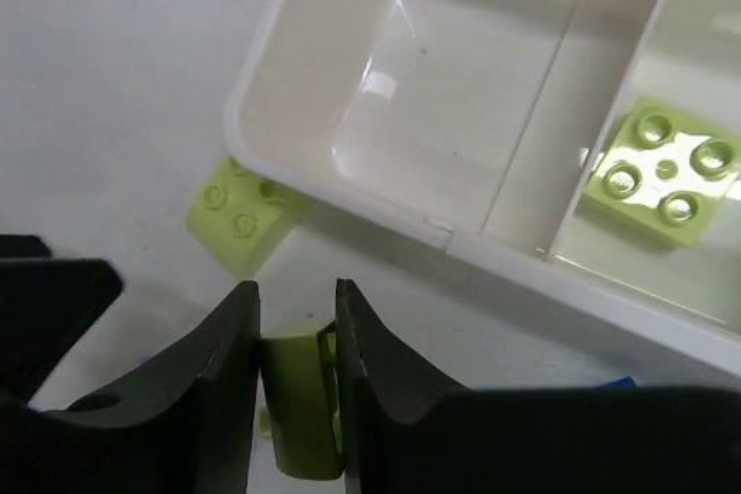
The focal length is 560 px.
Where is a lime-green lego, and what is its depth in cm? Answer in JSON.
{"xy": [664, 174], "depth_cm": 15.2}
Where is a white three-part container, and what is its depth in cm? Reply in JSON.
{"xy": [465, 30], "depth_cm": 19.9}
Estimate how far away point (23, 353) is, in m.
0.153
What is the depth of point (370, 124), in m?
0.209
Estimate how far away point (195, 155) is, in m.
0.237
